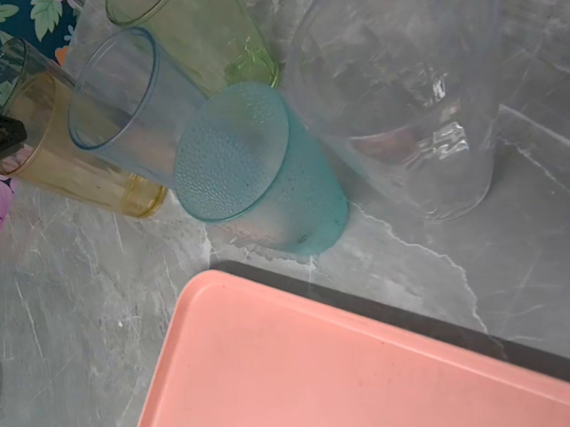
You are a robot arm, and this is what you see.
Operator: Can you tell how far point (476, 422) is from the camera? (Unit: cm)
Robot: 24.5 centimetres
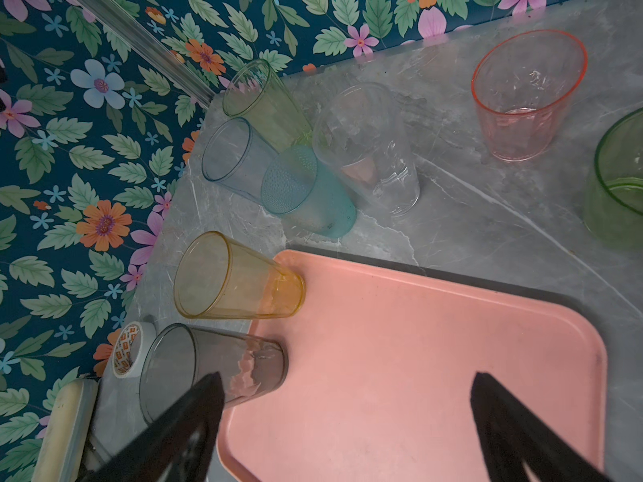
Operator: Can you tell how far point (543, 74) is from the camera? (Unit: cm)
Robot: 23.5 centimetres
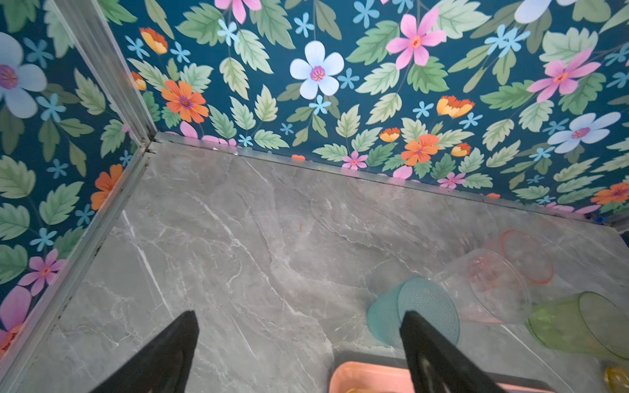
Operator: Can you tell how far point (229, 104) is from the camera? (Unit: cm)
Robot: 43.7 centimetres
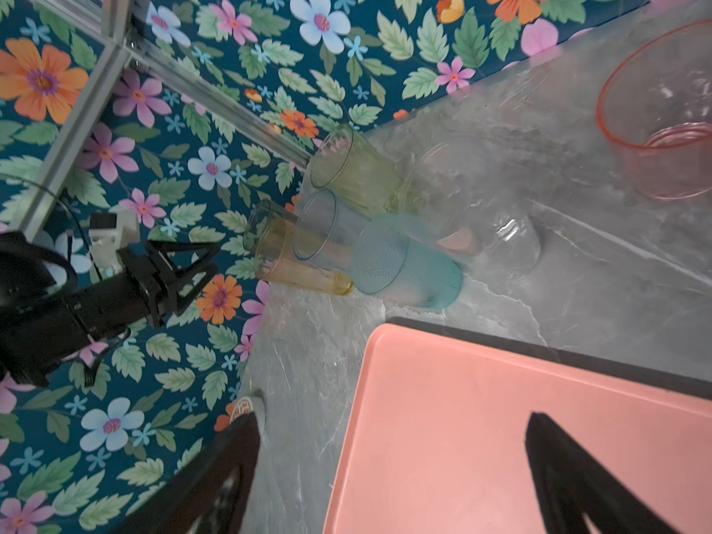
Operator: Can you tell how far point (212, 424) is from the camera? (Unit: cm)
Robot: 73.0 centimetres
